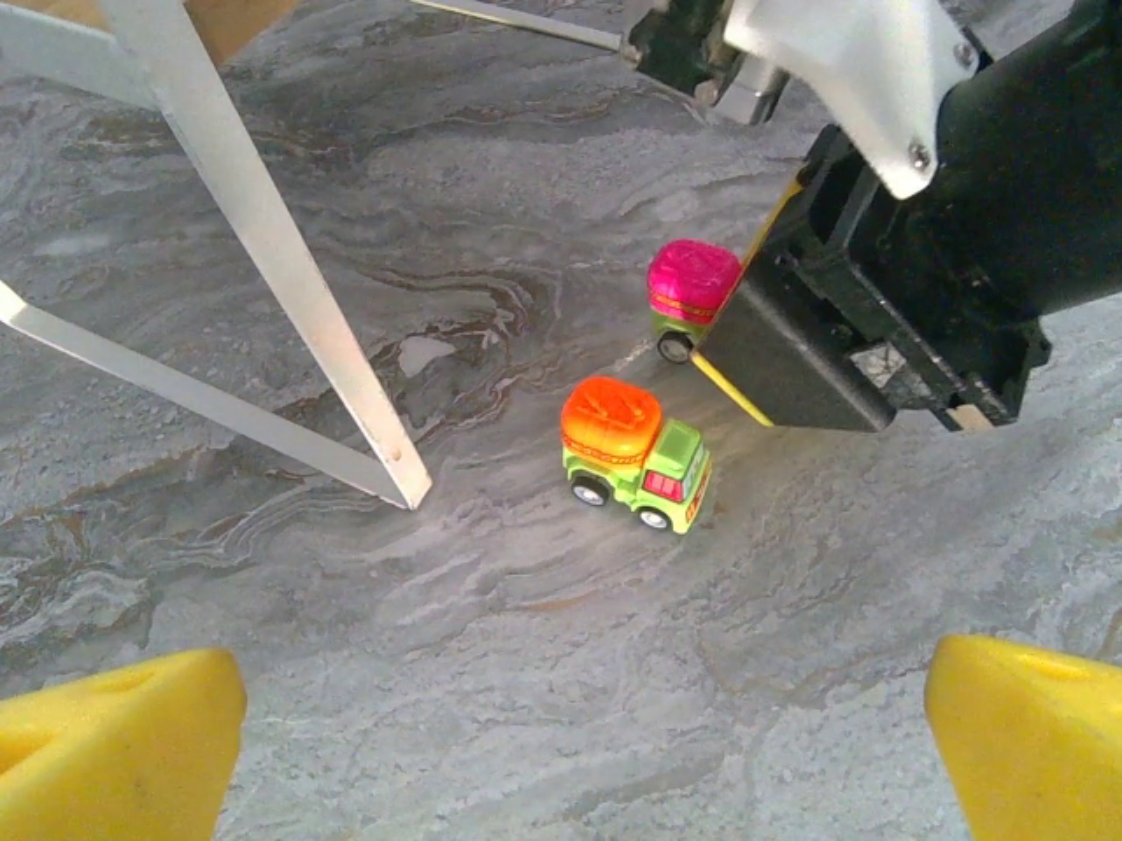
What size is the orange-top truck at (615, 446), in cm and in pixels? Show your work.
Actual span ~ 5.0 cm
Edge pixels: (561, 427), (707, 479)
Span in the image = sqrt((707 - 561)**2 + (479 - 427)**2) = 155 px
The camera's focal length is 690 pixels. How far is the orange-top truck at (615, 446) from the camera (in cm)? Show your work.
Depth = focal length * actual span / span in the image = 690 * 5.0 / 155 = 22.3 cm
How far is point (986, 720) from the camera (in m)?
0.08
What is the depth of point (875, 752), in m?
0.19
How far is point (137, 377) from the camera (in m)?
0.27
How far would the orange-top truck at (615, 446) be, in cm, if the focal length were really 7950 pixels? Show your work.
Depth = focal length * actual span / span in the image = 7950 * 5.0 / 155 = 256.5 cm
